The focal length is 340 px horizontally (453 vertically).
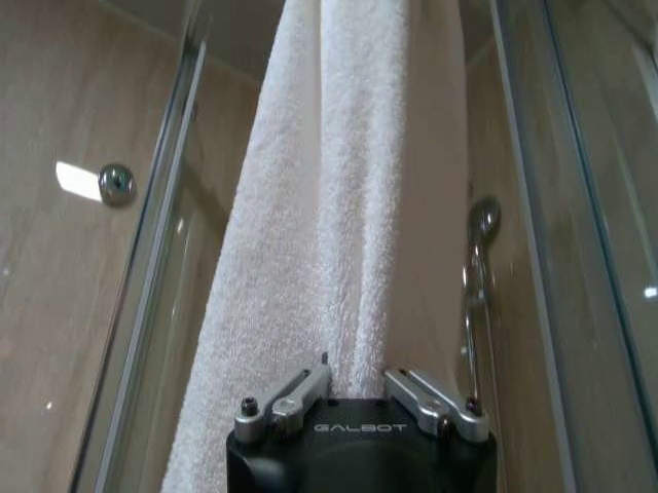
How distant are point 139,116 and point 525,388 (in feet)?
3.843

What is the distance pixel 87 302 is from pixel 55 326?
72 millimetres

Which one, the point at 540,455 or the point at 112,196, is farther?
the point at 112,196

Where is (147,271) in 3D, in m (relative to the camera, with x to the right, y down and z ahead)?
(-0.286, 0.024, 0.521)

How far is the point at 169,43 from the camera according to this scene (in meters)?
1.098

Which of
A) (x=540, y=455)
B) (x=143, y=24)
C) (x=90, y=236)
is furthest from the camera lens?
(x=143, y=24)

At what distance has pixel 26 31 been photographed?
938mm

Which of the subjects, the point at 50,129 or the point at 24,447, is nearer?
the point at 24,447

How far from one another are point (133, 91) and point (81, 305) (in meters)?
0.511

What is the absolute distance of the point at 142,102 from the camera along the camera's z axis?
1025mm

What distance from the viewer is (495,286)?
0.847 metres

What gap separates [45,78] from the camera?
3.034ft

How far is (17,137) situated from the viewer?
858 millimetres

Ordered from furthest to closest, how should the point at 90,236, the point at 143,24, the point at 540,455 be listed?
1. the point at 143,24
2. the point at 90,236
3. the point at 540,455

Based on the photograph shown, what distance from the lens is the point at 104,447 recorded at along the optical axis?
16.41 inches

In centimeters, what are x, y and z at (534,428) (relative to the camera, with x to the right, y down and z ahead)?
(42.7, 28.1, 69.6)

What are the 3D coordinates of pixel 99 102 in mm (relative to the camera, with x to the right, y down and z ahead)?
(-672, -324, 969)

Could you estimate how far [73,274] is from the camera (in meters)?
0.824

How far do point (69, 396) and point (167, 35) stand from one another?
34.33 inches

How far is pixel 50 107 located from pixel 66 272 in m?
0.363

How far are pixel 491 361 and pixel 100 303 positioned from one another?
3.182 ft

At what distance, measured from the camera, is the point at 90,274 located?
840 mm
